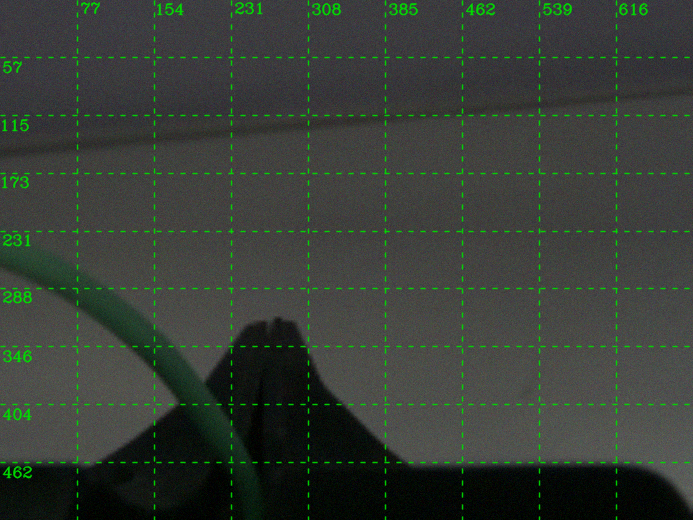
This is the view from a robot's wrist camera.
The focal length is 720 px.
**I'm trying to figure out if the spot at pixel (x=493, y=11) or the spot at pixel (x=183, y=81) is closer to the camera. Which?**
the spot at pixel (x=493, y=11)

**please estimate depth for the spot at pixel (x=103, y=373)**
approx. 18.4 in

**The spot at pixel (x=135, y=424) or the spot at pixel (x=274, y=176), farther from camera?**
the spot at pixel (x=274, y=176)

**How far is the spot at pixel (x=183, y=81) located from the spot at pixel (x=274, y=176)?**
approx. 3.8 in

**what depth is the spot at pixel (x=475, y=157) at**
approx. 18.2 in

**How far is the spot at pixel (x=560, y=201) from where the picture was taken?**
approx. 16.8 in

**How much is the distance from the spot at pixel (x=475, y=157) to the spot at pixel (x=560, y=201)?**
approx. 2.5 in

